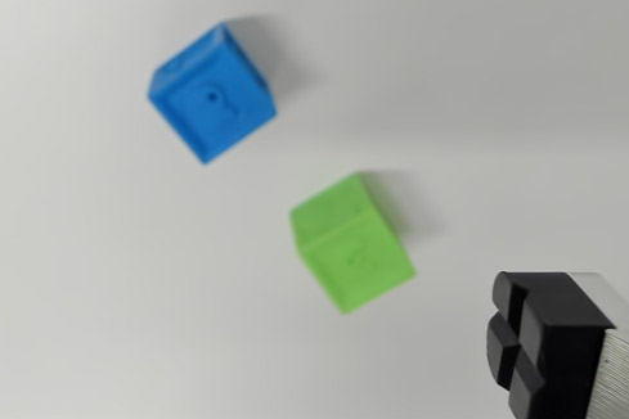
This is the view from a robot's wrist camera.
To drag a cursor across this photo from the blue cube at pixel (211, 93) to the green cube at pixel (353, 244), which way would you move the mouse, left or right?
Answer: Right
If I'm looking into the lens and want the green cube at pixel (353, 244) moved next to the blue cube at pixel (211, 93), do I move it to my right or left?
Answer: Right
If your eyes travel down the frame, which of the blue cube at pixel (211, 93) or the green cube at pixel (353, 244) is the final one they meet?
Answer: The green cube
